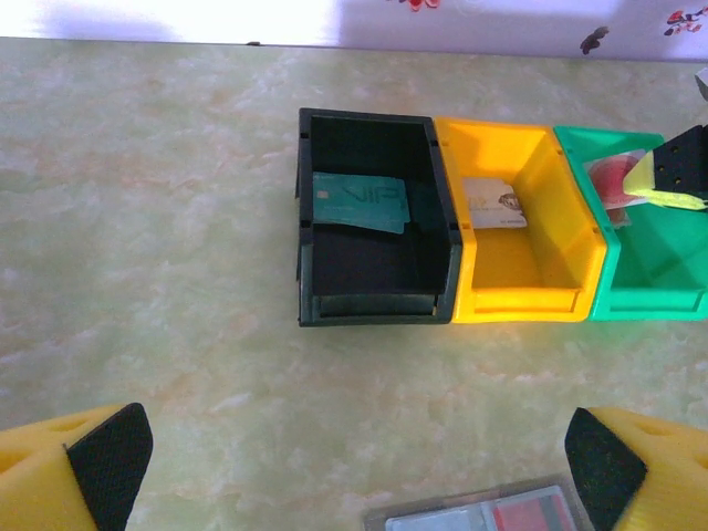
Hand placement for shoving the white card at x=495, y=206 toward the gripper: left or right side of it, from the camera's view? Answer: right
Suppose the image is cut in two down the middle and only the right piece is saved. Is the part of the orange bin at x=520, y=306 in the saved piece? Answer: yes
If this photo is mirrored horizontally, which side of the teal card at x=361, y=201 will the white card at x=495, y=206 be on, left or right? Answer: left
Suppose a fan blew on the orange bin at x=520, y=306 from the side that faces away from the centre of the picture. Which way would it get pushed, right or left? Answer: left
